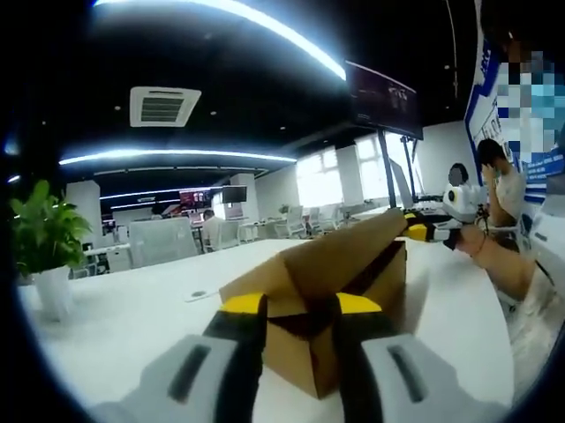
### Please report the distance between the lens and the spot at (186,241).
102.4 centimetres

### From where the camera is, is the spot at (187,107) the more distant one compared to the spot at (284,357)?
yes

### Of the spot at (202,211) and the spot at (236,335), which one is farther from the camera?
the spot at (202,211)

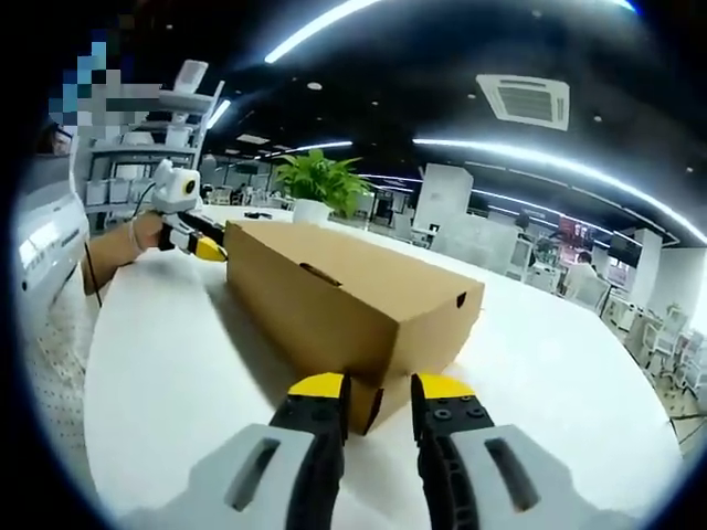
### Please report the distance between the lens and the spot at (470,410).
6.8 centimetres

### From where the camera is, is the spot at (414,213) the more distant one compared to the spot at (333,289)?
yes

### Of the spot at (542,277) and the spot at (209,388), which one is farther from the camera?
the spot at (542,277)

